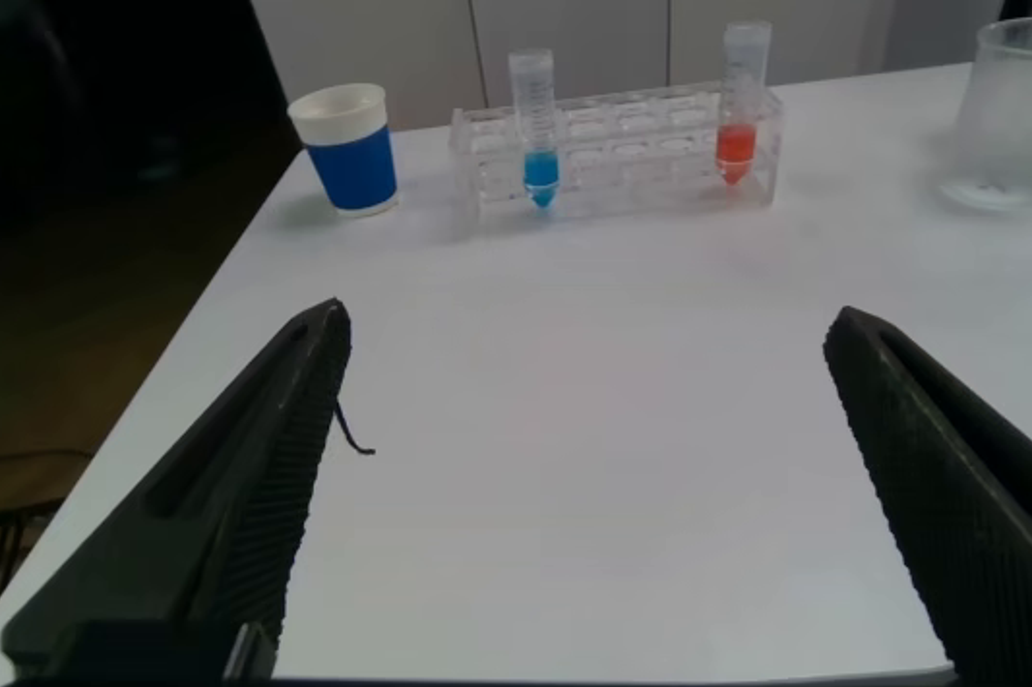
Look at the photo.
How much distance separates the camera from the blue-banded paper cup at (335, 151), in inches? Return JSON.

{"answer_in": 19.4}

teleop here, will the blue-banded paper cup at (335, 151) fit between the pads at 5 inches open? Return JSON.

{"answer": true}

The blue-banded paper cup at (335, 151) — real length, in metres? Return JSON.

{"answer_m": 0.108}

